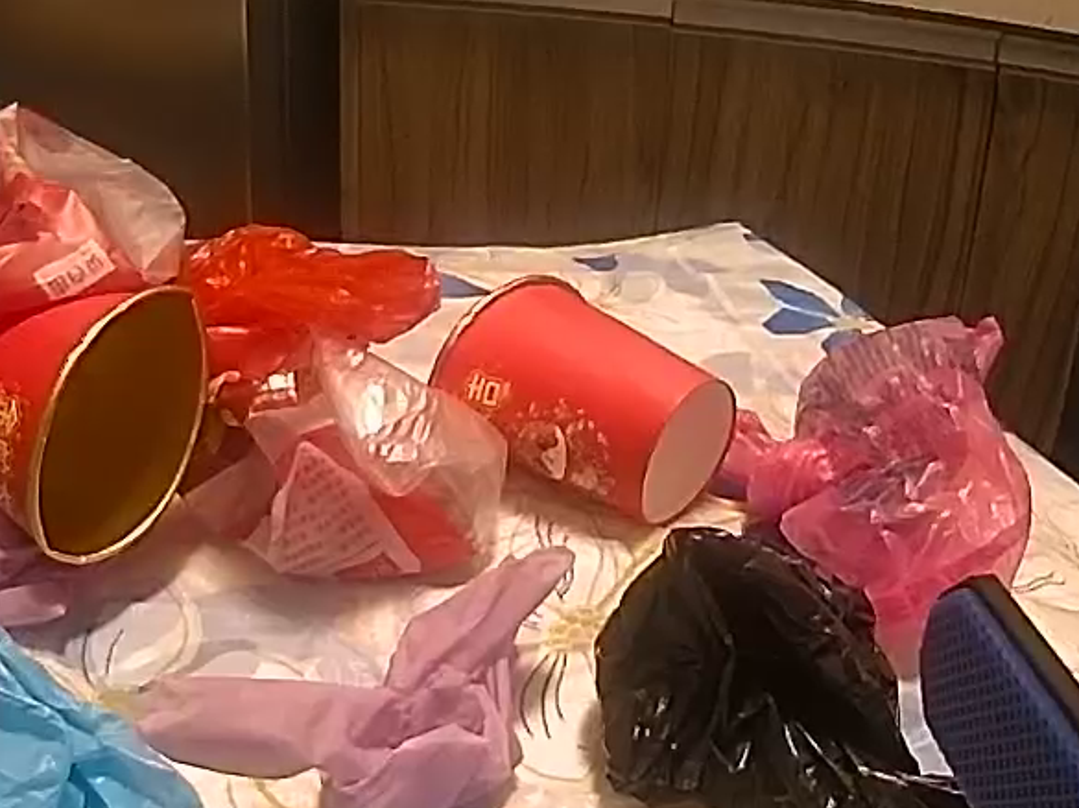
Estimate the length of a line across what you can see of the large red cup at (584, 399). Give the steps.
True size ≈ 5.7 cm
Edge pixels: (538, 473), (630, 328)
Size in the image = √((630 − 538)² + (473 − 328)²) = 172 px
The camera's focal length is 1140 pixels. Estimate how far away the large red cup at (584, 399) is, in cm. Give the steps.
Distance from the camera = focal length × true size / size in the image = 1140 × 5.7 / 172 = 37.8 cm
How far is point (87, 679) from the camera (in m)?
0.294
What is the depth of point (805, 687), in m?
0.248
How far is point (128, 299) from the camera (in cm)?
31.1
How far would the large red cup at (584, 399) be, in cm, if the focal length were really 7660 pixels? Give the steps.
Distance from the camera = focal length × true size / size in the image = 7660 × 5.7 / 172 = 253.8 cm
